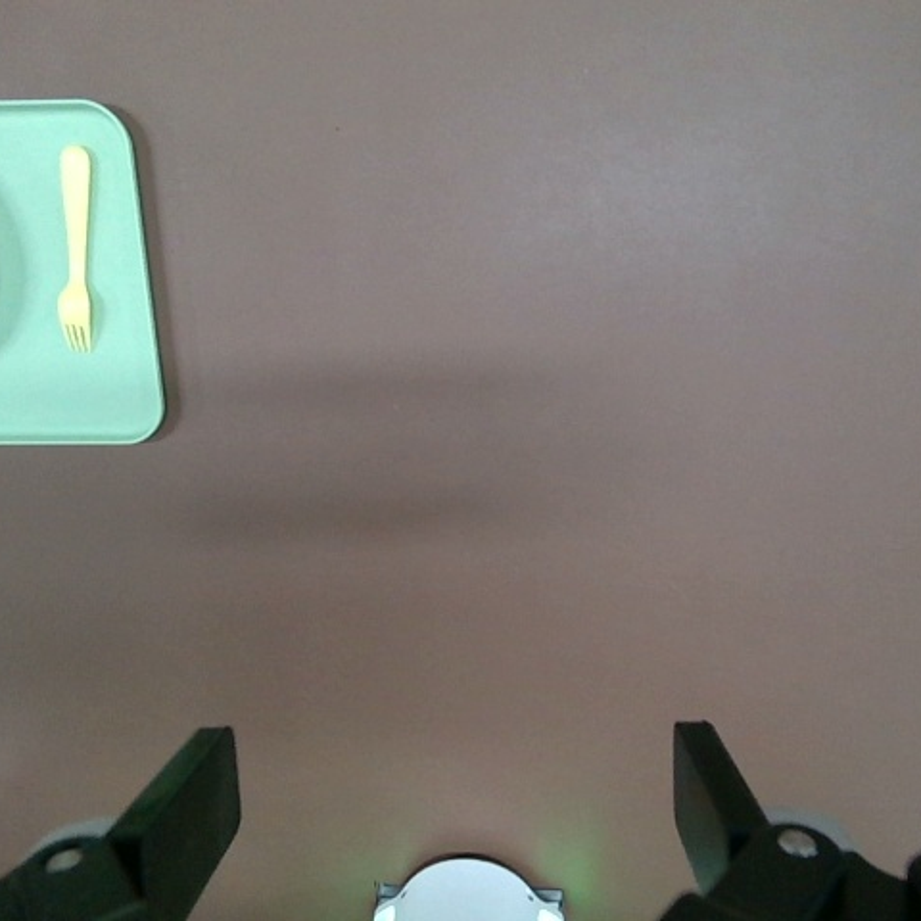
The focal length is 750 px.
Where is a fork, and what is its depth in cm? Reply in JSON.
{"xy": [75, 164], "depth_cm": 56.3}
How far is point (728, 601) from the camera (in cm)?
64.2
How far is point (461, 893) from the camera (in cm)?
68.9
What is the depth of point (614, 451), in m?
0.611
